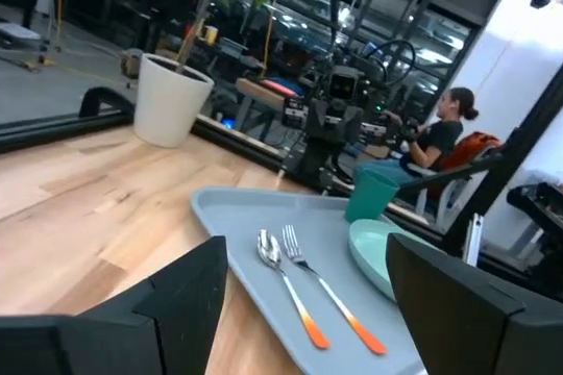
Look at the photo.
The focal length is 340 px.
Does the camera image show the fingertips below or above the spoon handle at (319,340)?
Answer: The fingertips appear above the spoon handle at (319,340) in the camera image.
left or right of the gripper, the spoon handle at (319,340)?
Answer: Confirmed: right.
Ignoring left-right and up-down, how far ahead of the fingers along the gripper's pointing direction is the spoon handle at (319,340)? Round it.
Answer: About 17 centimeters along the axis.
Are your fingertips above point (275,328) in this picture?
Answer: Yes.
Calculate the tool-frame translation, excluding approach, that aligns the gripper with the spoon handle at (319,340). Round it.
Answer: Move 3 centimeters to the right and 21 centimeters down.
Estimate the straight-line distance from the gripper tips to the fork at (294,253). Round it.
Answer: The gap is 37 centimeters.
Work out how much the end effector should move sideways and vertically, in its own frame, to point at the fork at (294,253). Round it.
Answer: The in-plane displacement from the gripper axis to the fork at (294,253) amounts to 2 centimeters to the right and 19 centimeters down.
